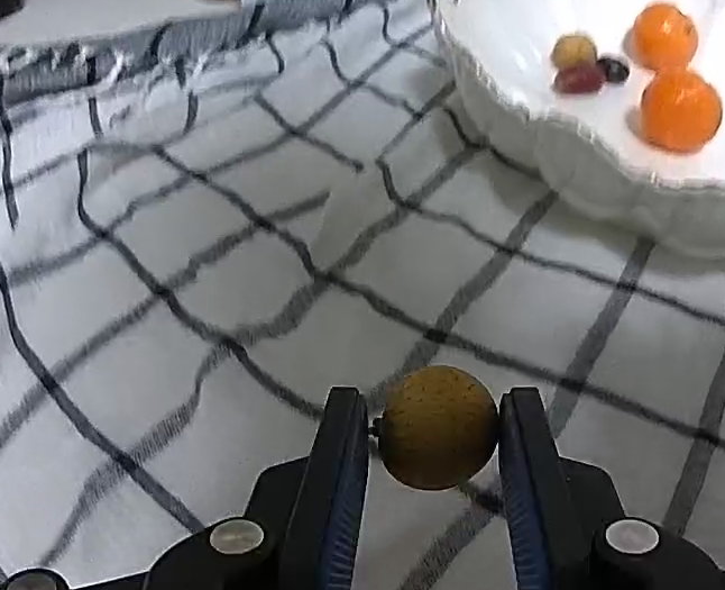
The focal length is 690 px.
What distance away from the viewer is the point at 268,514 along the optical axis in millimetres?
88

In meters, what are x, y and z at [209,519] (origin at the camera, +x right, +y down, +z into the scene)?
(-0.048, 0.070, 0.205)

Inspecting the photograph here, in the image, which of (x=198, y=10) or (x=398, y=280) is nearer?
(x=398, y=280)

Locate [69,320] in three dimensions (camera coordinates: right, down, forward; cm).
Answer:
(-11.9, 1.2, 26.1)

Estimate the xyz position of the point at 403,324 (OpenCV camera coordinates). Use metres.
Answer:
(0.015, 0.011, 0.263)

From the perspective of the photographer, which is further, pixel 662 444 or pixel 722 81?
pixel 722 81

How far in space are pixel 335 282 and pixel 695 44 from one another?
284 millimetres

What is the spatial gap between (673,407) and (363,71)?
272 mm

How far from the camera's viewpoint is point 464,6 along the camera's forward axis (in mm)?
342

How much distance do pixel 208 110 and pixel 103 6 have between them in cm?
21.9

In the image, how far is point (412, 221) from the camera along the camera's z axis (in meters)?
0.304

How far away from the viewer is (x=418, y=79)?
1.302ft

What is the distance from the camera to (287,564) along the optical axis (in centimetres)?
7.7

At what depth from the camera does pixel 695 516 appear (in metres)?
0.201

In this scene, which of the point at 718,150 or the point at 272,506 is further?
the point at 718,150

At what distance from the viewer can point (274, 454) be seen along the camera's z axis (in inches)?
8.73

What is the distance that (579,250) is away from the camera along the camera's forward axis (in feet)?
0.957

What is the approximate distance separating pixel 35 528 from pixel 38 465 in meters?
0.025

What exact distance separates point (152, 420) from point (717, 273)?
0.243 m

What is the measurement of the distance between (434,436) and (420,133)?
249 mm

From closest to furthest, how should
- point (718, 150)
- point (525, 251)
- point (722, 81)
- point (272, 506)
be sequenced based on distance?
point (272, 506)
point (525, 251)
point (718, 150)
point (722, 81)

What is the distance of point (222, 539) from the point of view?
8.0 centimetres

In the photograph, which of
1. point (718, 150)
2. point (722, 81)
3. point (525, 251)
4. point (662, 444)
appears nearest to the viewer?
point (662, 444)
